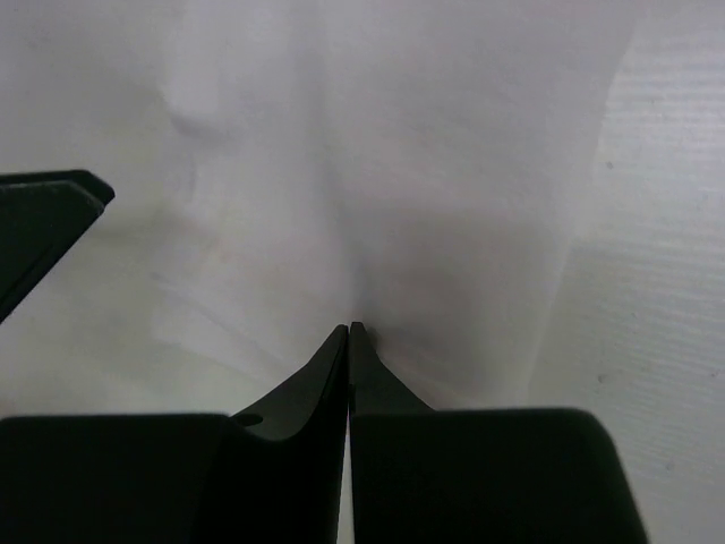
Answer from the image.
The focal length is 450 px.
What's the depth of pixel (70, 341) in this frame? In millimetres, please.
It's 272 millimetres away.
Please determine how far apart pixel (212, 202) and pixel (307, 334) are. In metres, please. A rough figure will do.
About 0.08 metres.
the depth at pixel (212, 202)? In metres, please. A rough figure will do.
That's 0.21 metres.
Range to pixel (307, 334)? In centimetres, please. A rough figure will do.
The camera is 19 centimetres from pixel (307, 334).
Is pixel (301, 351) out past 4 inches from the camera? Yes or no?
Yes
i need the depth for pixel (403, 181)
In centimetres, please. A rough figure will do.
That's 16 centimetres.
